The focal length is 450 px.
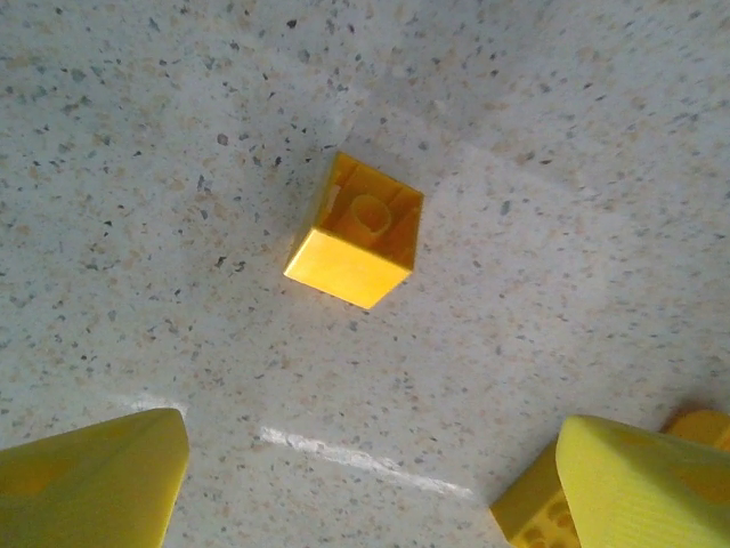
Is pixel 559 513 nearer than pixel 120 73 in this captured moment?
No

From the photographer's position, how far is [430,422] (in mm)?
182

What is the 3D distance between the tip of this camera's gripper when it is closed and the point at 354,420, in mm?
86

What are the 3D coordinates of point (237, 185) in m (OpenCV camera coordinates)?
(-0.041, -0.028, 0.142)

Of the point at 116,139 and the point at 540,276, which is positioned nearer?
the point at 116,139

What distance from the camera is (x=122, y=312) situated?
148 mm

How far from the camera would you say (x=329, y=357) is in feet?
0.54

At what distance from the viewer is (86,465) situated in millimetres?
67

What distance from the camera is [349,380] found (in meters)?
0.17

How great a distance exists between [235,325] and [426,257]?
7.2 cm

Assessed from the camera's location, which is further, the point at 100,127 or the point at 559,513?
the point at 559,513

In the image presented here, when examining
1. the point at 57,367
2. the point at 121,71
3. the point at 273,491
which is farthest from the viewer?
the point at 273,491

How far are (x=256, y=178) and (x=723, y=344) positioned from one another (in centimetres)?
21.2

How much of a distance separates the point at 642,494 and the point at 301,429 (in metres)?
0.13

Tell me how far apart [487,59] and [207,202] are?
10.2 cm

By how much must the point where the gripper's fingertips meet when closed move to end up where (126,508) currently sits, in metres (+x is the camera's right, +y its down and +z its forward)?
(-0.041, 0.005, -0.021)

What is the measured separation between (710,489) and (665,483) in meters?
0.01

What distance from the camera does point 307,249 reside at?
12.6 cm

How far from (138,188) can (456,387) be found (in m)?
0.14

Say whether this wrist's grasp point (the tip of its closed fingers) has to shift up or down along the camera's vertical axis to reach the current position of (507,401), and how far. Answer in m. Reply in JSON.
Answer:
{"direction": "down", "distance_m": 0.019}

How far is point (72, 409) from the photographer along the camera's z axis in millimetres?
155

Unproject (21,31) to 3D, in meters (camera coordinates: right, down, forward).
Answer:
(-0.094, -0.066, 0.121)

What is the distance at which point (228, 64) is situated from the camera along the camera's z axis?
132mm

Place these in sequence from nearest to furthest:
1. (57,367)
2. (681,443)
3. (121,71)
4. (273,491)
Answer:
(681,443)
(121,71)
(57,367)
(273,491)

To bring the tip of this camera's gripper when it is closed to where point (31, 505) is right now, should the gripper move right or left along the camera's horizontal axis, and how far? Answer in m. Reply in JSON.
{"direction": "left", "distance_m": 0.045}

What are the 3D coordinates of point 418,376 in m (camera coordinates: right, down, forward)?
(0.021, 0.040, 0.174)

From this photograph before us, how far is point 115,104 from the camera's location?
0.13 metres
